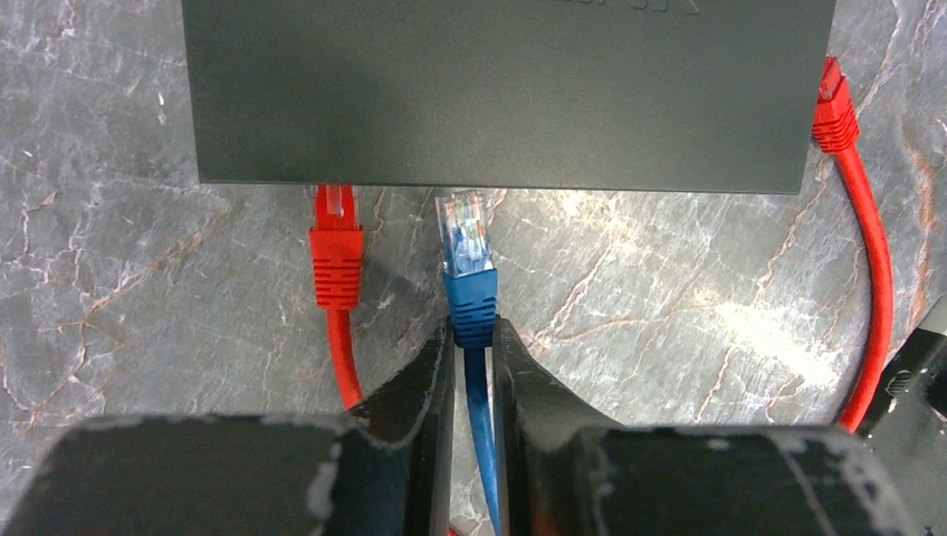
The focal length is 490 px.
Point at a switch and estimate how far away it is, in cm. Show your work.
Position in the image: (503, 89)
Opposite edges: (191, 97), (815, 97)
Apparent span = 815 − 191 = 624 px
True span ≈ 14.5 cm
Distance = focal length × true span ÷ apparent span = 490 × 14.5 ÷ 624 = 11.4 cm
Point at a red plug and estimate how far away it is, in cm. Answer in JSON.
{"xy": [335, 251], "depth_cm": 12.8}
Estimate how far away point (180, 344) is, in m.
0.137
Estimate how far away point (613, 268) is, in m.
0.160
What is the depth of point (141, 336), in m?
0.134
